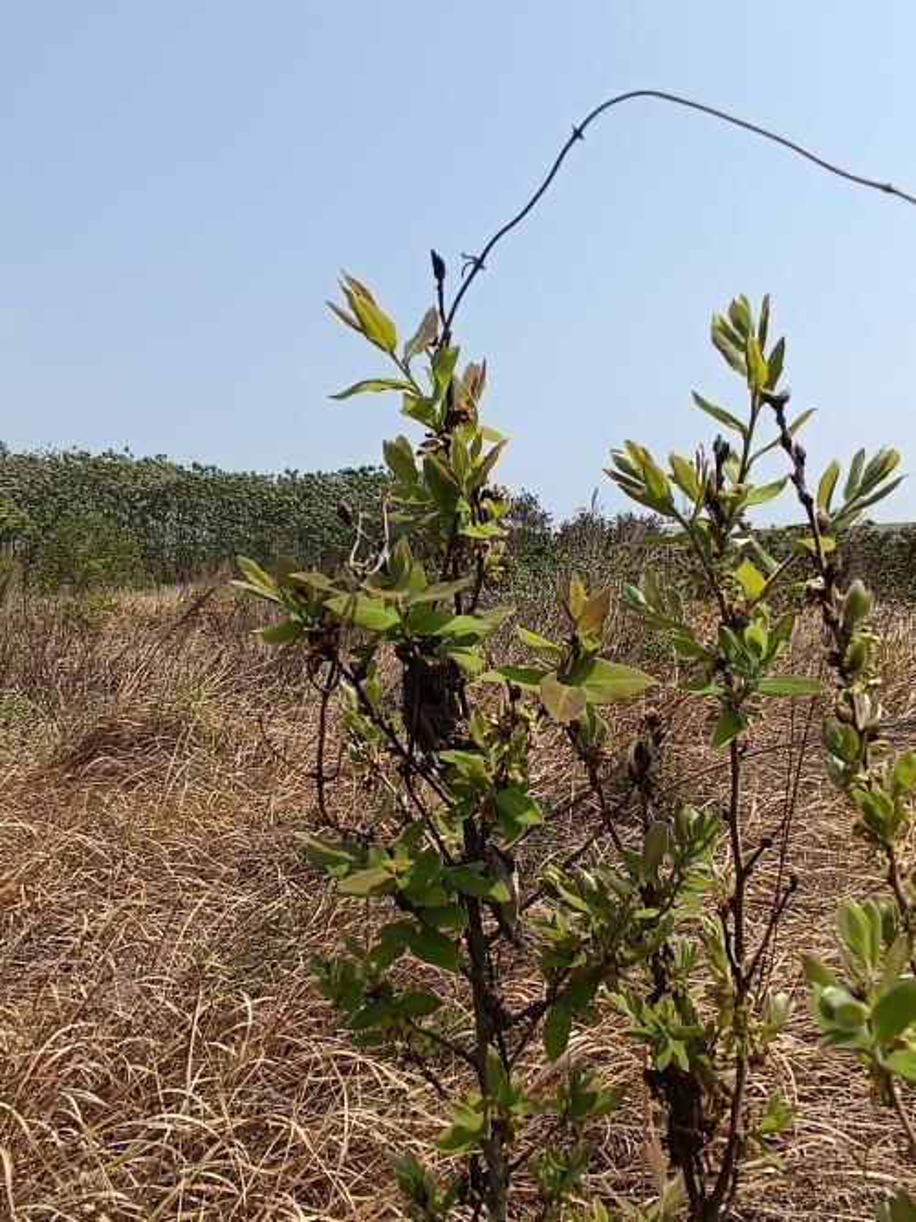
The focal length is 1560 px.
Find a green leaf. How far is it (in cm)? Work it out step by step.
Pixel: (607, 680)
Edge pixels: (563, 676), (654, 684)
Size in pixels = √((654 - 563)² + (684 - 676)²) = 91 px
Physical size ≈ 6.0 cm
Distance = focal length × physical size / size in pixels = 1560 × 6.0 / 91 = 102.9 cm
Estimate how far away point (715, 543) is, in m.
1.12
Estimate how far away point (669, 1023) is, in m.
1.15
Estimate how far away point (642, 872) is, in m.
1.11
